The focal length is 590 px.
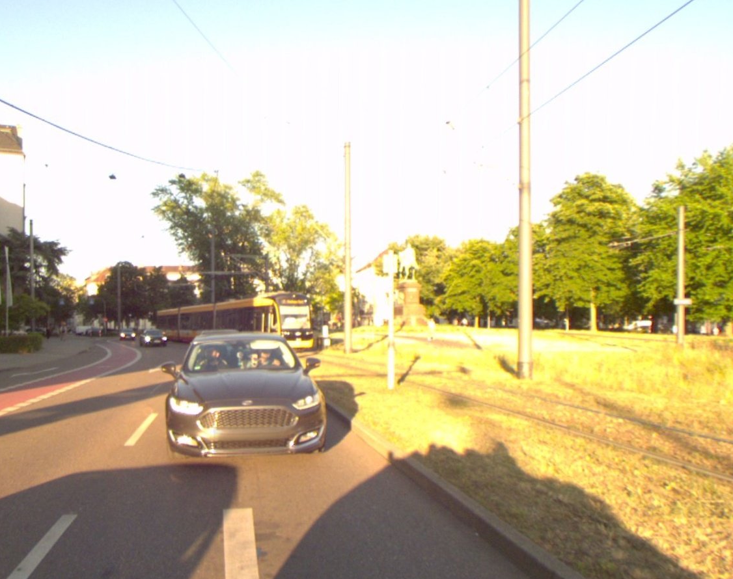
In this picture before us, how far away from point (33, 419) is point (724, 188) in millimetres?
54168

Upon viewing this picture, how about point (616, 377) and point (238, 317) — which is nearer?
point (616, 377)

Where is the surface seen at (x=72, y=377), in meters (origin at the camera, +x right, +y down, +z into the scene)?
(-10.44, 3.07, 19.07)

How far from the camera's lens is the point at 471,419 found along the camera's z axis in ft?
34.0

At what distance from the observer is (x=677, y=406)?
13012 millimetres

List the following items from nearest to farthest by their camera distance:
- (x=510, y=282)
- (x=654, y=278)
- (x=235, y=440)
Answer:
(x=235, y=440) → (x=654, y=278) → (x=510, y=282)

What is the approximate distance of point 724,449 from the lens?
358 inches

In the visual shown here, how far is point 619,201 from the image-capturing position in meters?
67.9

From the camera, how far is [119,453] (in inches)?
288

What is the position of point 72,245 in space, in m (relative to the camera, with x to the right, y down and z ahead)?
(-29.53, -4.58, 54.65)

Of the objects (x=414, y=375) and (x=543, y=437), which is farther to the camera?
(x=414, y=375)

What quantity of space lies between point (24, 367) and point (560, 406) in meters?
22.3

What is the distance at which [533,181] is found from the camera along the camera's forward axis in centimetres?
1741

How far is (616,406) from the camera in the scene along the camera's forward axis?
12807 millimetres

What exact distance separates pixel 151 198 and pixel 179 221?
4.24 m

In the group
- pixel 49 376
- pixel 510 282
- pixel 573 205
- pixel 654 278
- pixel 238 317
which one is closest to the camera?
pixel 49 376

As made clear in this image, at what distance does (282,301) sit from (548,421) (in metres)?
24.2

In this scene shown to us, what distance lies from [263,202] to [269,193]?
160 inches

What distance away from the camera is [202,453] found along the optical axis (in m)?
5.81

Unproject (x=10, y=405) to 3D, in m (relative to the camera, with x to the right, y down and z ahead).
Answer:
(-8.08, 2.61, 11.87)

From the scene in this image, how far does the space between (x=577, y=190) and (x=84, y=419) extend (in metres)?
61.9

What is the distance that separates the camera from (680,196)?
2232 inches

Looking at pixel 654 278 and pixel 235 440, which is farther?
pixel 654 278
